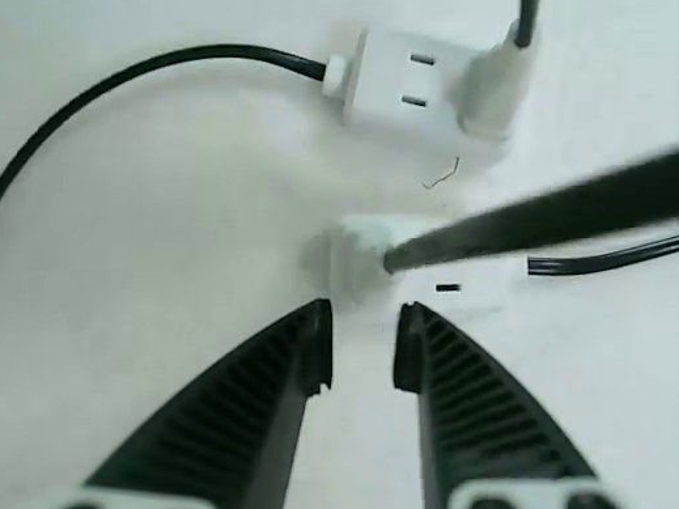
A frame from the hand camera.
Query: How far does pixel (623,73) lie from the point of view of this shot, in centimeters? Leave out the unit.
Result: 18.5
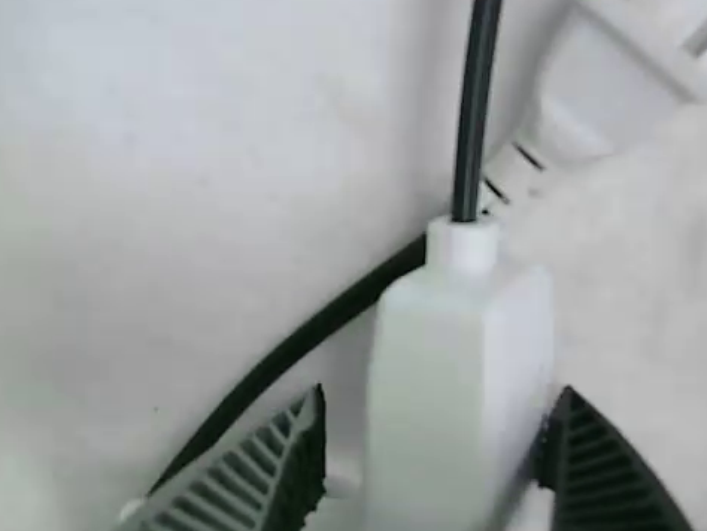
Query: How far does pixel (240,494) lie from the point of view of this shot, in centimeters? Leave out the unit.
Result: 9.9
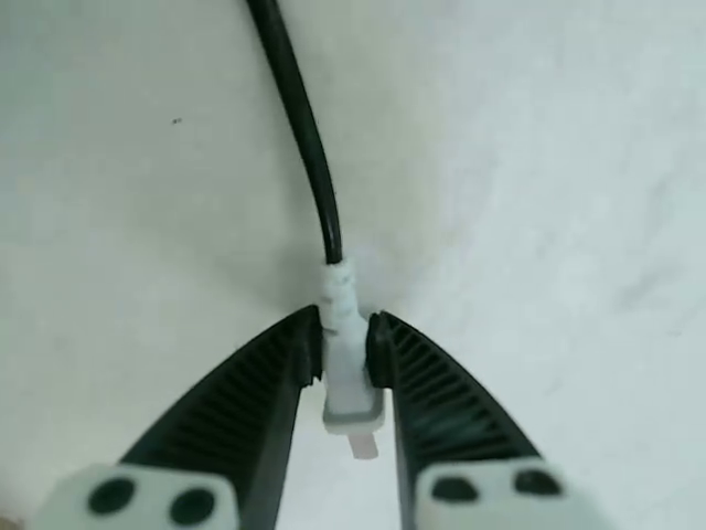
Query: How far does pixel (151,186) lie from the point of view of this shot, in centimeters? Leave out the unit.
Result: 11.0
